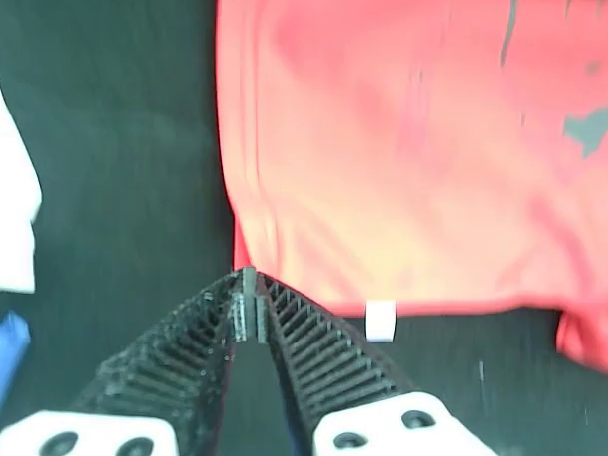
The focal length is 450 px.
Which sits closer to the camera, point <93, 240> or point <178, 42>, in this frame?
It's point <178, 42>.
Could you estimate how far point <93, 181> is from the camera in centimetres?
Somewhere near 20.7 cm.
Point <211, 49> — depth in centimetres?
It's about 19.0 cm away.
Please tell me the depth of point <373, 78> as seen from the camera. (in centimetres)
20.9 cm, roughly.
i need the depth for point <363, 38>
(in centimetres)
Roughly 20.5 cm from the viewpoint.
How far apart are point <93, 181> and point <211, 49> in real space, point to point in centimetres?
roughly 8.1 cm
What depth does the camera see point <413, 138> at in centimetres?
The camera is 21.5 cm from point <413, 138>.
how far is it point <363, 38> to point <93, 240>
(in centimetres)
I get 15.8 cm.
